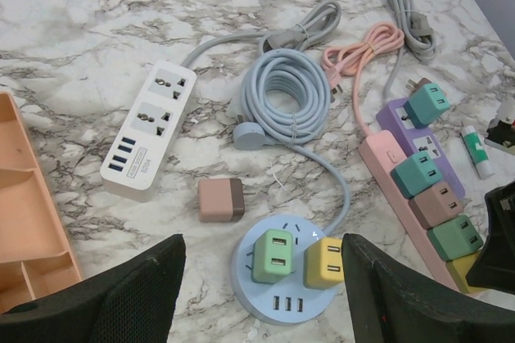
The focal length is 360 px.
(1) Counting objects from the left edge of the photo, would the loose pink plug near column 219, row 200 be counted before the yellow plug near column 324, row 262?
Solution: yes
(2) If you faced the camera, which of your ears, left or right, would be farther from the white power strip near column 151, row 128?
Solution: left
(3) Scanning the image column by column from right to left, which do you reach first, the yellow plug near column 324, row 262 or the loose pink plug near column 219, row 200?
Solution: the yellow plug
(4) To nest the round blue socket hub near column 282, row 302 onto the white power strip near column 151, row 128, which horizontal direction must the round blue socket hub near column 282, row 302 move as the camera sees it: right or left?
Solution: left
